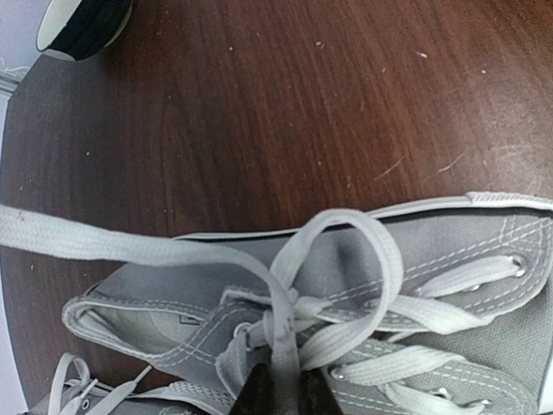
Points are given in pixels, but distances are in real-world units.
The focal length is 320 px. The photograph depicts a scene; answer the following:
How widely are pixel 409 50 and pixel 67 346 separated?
14.61 inches

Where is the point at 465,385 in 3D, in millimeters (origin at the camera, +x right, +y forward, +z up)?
(57, 73, -54)

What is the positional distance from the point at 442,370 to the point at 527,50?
154mm

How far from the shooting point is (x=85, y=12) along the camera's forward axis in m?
0.193

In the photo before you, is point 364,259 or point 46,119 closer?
point 364,259

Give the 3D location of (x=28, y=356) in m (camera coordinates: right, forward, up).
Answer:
(-0.332, 0.299, -0.195)

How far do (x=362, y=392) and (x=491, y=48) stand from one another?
165mm

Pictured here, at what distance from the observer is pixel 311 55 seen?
16.2cm

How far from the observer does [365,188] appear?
0.471ft

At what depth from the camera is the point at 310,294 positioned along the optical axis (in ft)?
0.343

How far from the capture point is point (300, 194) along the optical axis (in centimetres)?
15.7

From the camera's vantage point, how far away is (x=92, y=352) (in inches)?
8.93

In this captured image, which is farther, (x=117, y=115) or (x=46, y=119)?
(x=46, y=119)

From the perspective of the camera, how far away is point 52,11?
0.742 ft

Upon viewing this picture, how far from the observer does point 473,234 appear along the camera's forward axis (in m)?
0.094

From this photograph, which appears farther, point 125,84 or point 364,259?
point 125,84

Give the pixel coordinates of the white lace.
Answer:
(283,353)

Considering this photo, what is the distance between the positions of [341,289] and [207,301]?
5.3 cm
